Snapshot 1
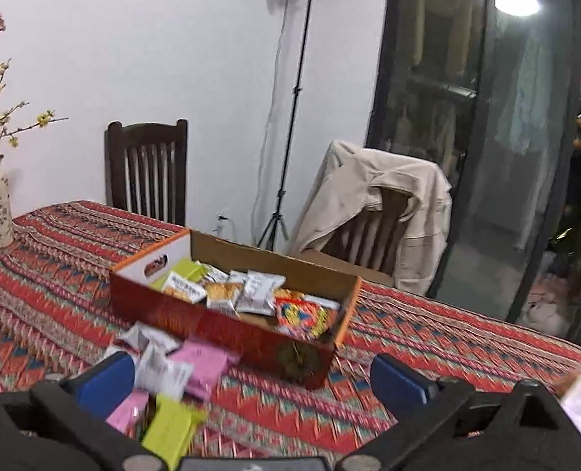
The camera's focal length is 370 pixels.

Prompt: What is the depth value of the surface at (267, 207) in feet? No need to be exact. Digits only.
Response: 7

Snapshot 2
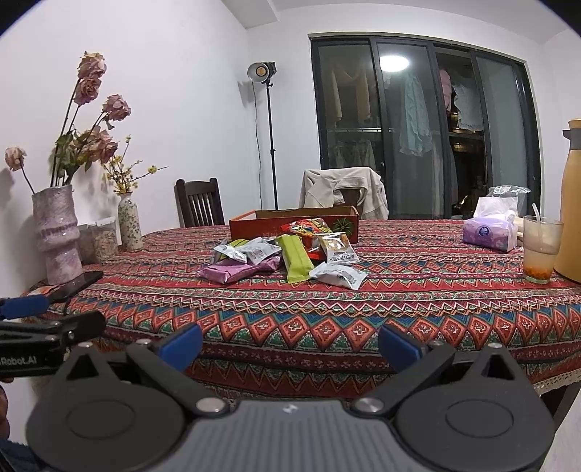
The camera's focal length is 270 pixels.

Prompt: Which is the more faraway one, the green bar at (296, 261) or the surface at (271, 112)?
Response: surface at (271, 112)

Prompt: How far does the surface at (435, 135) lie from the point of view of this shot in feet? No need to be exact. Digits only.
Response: 7

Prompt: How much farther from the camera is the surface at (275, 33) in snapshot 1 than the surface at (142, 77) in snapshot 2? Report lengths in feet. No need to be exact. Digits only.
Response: 3

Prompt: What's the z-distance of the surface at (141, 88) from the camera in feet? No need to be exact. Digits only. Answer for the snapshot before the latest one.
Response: 4

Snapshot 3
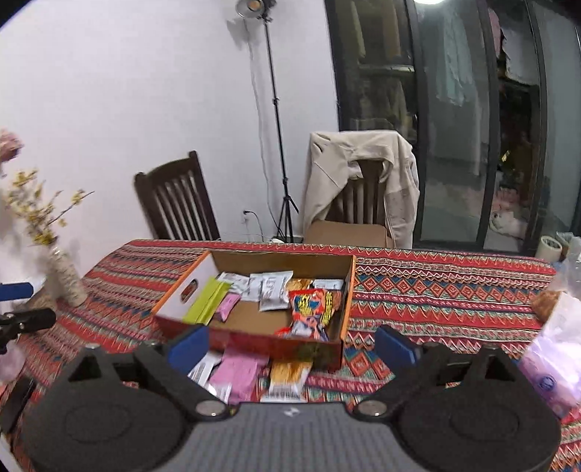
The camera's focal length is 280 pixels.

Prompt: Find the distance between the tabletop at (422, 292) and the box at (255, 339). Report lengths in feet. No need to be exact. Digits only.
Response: 1

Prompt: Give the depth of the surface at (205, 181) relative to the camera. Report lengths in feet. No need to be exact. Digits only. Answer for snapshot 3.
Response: 4

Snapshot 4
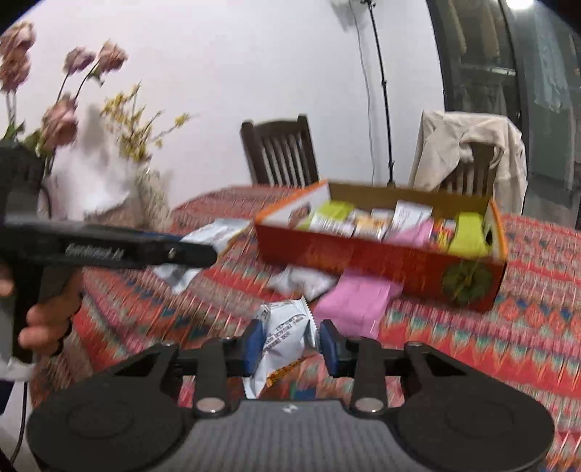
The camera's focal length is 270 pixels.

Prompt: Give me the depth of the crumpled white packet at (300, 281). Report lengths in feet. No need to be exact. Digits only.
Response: 1

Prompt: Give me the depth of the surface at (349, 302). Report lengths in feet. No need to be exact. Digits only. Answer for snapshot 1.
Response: 2

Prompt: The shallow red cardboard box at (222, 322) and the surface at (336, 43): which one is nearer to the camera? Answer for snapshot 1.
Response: shallow red cardboard box at (222, 322)

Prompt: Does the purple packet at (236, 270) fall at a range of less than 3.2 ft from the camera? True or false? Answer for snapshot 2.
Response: true

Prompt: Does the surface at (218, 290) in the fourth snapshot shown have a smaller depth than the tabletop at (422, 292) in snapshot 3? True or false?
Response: true

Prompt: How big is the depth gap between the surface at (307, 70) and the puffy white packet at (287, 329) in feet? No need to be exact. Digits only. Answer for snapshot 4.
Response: 3

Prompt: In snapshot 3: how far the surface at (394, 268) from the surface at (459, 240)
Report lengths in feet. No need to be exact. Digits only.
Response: 6

